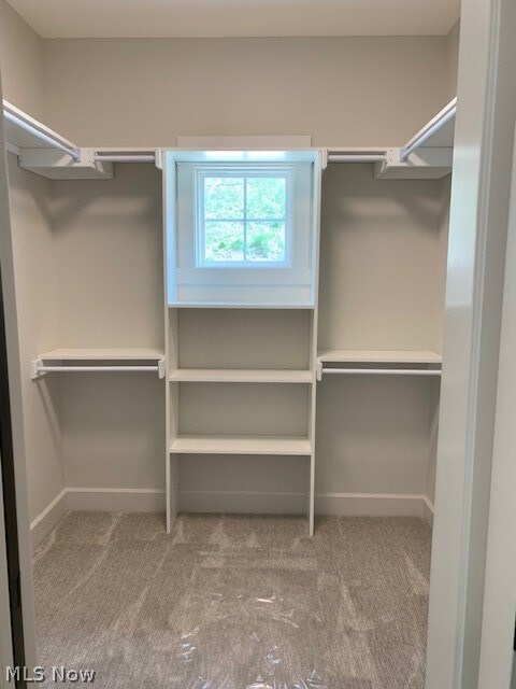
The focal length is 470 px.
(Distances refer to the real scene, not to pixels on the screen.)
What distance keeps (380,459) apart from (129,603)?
5.17 feet

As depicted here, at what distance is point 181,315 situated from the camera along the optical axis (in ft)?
9.05

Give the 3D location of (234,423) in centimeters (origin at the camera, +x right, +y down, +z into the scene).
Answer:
(-14, 47, 282)

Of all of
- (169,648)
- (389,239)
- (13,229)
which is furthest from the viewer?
(389,239)

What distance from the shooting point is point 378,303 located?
272 centimetres

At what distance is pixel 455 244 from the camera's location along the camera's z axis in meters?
0.91

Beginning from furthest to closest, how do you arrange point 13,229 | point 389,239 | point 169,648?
point 389,239 > point 13,229 > point 169,648

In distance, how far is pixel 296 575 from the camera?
223 centimetres

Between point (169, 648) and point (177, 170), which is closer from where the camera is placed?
point (169, 648)

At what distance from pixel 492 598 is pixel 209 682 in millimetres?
1247

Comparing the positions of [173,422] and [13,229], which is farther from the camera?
[173,422]

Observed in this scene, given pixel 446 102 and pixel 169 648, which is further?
pixel 446 102

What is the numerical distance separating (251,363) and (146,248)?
2.95ft

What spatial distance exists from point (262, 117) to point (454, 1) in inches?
40.6

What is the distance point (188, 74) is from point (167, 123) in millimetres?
279

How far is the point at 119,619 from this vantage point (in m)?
1.92

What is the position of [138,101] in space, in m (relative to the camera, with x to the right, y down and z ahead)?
(-0.66, -1.34, 2.60)

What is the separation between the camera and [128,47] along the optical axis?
2561 mm

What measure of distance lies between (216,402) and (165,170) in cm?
132

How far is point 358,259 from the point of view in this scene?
2.69m

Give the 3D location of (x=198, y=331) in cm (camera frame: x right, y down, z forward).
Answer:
(-35, -8, 276)

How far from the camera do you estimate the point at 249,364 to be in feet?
9.10

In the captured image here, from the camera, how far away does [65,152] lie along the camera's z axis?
7.62 feet
